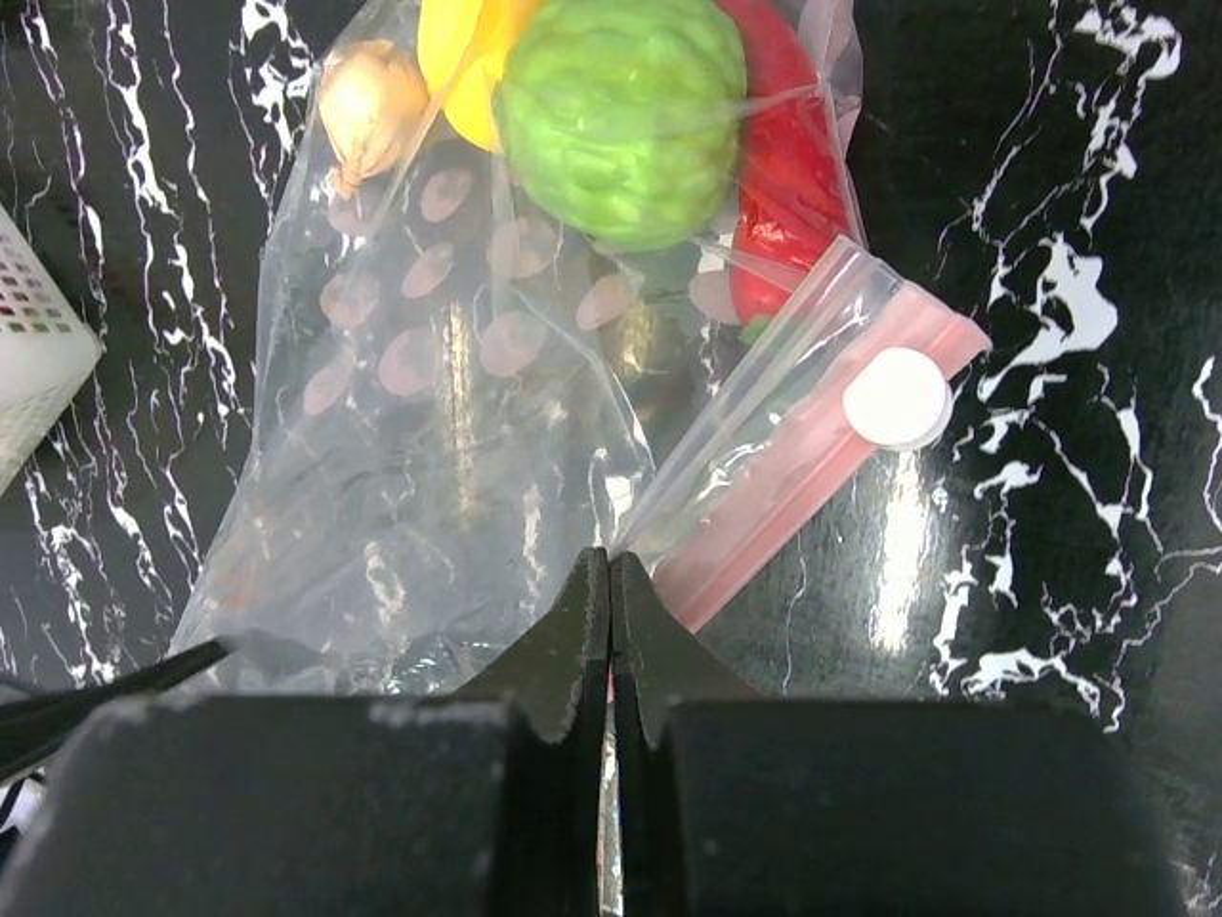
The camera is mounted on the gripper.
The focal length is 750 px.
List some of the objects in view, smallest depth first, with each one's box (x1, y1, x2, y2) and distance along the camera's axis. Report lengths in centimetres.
- yellow onion: [319, 40, 430, 199], 28.6 cm
- white plastic basket: [0, 208, 103, 493], 41.1 cm

